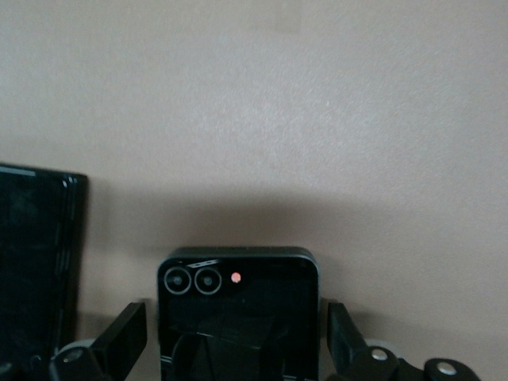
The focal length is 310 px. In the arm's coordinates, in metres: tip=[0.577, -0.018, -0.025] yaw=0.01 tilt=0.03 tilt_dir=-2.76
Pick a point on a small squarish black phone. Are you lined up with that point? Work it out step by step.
Small squarish black phone: at (238, 313)
Spot straight below the gripper: (237, 310)
Error right in the picture ≈ 0.004 m
Error up in the picture ≈ 0.014 m
Picture right, in the arm's axes = (cos(yaw), sin(yaw)) = (cos(0.01), sin(0.01)) = (1.000, 0.010)
Picture up, in the arm's axes = (-sin(yaw), cos(yaw)) = (-0.010, 1.000)
Move = error right · picture right + error up · picture up = 0.004 · (1.000, 0.010) + 0.014 · (-0.010, 1.000) = (0.004, 0.014) m
Target = tip + move = (0.577, -0.018) + (0.004, 0.014) = (0.581, -0.004) m
Distance to move = √(0.004² + 0.014²) = 0.015 m
Lined up (within 0.02 m)? 0.015 < 0.02, so yes
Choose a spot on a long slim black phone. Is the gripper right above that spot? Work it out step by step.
Long slim black phone: at (35, 263)
Spot straight below the gripper: (237, 310)
Error right in the picture ≈ -0.090 m
Error up in the picture ≈ 0.035 m
Picture right, in the arm's axes = (cos(yaw), sin(yaw)) = (cos(0.01), sin(0.01)) = (1.000, 0.010)
Picture up, in the arm's axes = (-sin(yaw), cos(yaw)) = (-0.010, 1.000)
Move = error right · picture right + error up · picture up = -0.090 · (1.000, 0.010) + 0.035 · (-0.010, 1.000) = (-0.090, 0.034) m
Target = tip + move = (0.577, -0.018) + (-0.090, 0.034) = (0.487, 0.016) m
Distance to move = √((-0.090)² + 0.034²) = 0.096 m
Lined up (within 0.02 m)? 0.096 ≥ 0.02, so no
